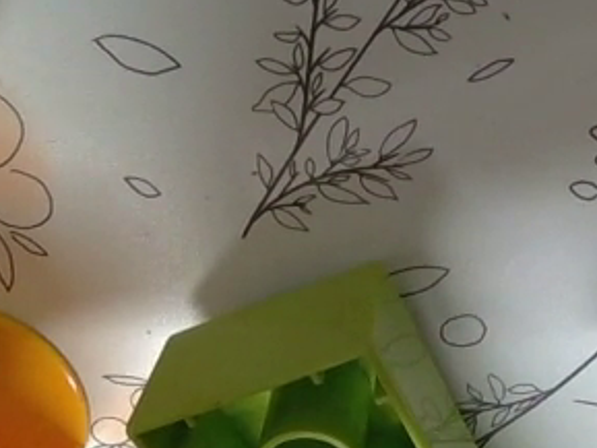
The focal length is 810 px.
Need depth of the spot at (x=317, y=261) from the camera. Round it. Approximately 11 centimetres.
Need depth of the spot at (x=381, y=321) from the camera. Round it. Approximately 10 centimetres.
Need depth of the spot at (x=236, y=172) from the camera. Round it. Approximately 11 centimetres.
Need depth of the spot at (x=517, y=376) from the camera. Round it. Approximately 11 centimetres.
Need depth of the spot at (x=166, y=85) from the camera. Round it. Approximately 10 centimetres.
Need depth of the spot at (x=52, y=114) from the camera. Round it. Approximately 11 centimetres.
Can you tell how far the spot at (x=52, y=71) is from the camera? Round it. Approximately 10 centimetres.
